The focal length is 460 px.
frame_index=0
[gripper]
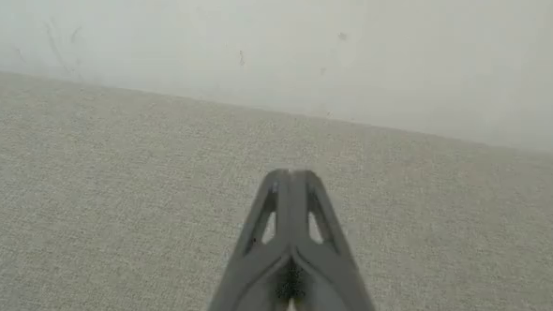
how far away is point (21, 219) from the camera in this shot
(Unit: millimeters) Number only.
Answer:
306
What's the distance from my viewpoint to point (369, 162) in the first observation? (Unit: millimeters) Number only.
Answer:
396
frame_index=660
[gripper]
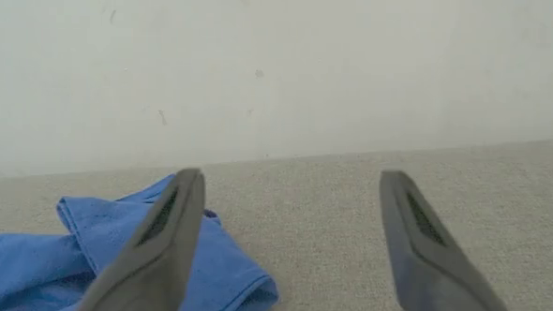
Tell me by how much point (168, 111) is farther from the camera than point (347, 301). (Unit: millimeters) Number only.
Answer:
299
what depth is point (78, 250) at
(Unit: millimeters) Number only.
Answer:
259
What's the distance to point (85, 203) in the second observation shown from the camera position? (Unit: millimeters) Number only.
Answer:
277
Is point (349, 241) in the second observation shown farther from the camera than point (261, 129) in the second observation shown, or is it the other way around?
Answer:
point (261, 129) in the second observation shown
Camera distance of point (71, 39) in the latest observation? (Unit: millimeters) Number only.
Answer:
516
